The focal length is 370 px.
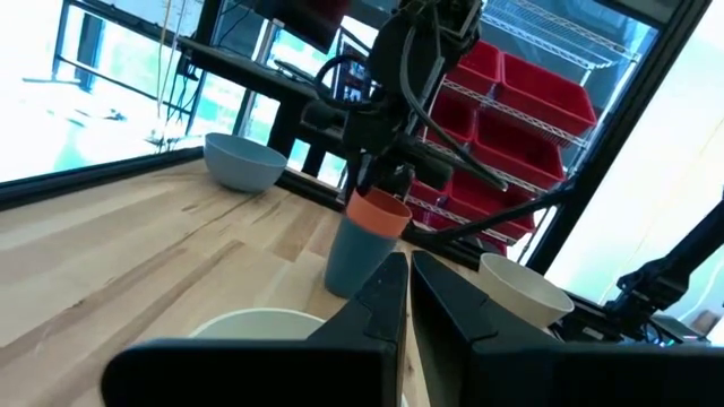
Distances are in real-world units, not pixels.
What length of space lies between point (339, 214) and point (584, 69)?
1669 mm

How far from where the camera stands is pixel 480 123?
2.100m

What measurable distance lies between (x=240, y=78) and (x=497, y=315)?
1154mm

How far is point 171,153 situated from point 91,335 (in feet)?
1.462

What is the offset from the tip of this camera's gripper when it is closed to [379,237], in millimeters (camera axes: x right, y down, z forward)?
(7, 18, 334)

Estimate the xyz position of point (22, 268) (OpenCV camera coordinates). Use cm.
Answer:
(-29.5, 5.2, 31.2)

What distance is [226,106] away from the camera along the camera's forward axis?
3443mm

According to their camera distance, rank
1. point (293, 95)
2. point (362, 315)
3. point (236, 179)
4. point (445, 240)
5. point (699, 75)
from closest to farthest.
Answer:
point (362, 315) < point (236, 179) < point (445, 240) < point (293, 95) < point (699, 75)

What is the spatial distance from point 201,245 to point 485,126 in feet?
6.388

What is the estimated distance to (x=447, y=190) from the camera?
6.941 feet

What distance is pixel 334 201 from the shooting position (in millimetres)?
779

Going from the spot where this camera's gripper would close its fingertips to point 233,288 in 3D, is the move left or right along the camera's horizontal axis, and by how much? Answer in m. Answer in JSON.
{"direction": "left", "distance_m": 0.155}

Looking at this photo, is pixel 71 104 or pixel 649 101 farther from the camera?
pixel 71 104

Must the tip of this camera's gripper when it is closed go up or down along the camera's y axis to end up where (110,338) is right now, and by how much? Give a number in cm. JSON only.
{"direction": "down", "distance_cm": 8.4}

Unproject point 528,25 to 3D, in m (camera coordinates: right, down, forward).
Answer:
(0.787, -0.878, 1.748)

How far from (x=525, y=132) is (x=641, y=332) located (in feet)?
5.069

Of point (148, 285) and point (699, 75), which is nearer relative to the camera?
point (148, 285)

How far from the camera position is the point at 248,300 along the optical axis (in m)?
0.394

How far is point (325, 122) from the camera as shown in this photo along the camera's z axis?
441mm

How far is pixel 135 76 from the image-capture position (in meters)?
3.344

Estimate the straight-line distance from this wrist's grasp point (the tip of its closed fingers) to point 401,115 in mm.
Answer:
293

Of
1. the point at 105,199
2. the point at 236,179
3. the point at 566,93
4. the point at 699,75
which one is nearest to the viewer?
the point at 105,199

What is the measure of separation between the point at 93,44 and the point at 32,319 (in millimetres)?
4055

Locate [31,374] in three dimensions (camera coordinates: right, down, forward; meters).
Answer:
(-0.218, 0.109, 0.237)

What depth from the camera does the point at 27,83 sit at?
10.305ft

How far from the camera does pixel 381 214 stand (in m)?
0.429

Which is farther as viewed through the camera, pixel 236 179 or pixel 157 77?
pixel 157 77
